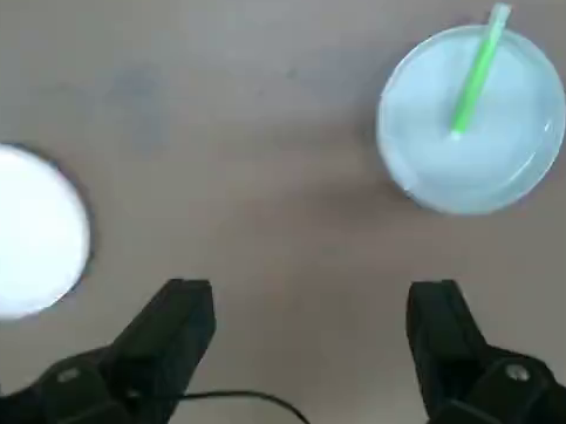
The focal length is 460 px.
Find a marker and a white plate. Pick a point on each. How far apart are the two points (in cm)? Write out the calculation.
Marker: at (477, 73), depth ≈ 43.8 cm
White plate: at (16, 231), depth ≈ 46.8 cm
Offset across the image ≈ 49.6 cm
Depth offset = 46.8 − 43.8 = 3.0 cm
Distance = √(offset across the image² + depth offset²) = √(49.6² + 3.0²) = 49.7 cm
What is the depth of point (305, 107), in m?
0.456
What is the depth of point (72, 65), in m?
0.447
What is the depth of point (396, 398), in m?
0.511
